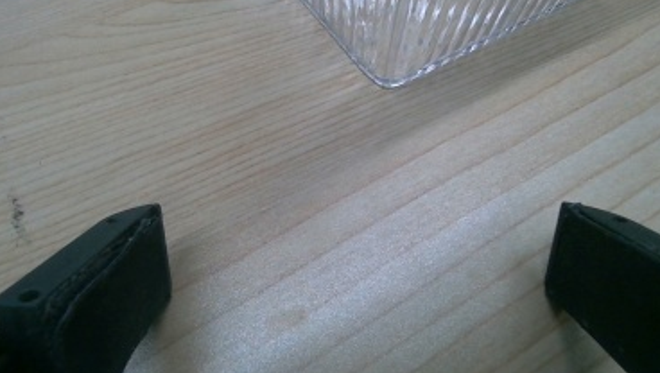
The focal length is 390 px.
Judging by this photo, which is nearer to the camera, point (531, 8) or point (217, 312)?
point (217, 312)

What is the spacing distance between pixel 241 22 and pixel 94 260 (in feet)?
0.345

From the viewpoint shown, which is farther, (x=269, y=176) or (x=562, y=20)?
(x=562, y=20)

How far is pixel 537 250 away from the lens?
0.345 feet

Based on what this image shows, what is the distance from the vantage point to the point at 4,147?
111 mm

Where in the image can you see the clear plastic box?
(438, 24)

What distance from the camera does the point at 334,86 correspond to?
127 mm

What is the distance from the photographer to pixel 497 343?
3.70 inches

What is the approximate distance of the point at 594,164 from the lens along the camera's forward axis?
118 mm

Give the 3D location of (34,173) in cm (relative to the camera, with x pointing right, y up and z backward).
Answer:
(-8.5, 0.4, -10.8)

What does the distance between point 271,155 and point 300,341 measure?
0.053m

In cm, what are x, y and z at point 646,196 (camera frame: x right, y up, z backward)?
(9.0, -0.3, -11.3)

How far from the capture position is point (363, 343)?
0.092m

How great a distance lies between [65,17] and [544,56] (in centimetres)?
17.0

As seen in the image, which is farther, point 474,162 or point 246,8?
point 246,8

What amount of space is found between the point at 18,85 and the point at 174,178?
0.066 metres

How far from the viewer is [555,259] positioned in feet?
0.285

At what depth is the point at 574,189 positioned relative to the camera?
0.114 m
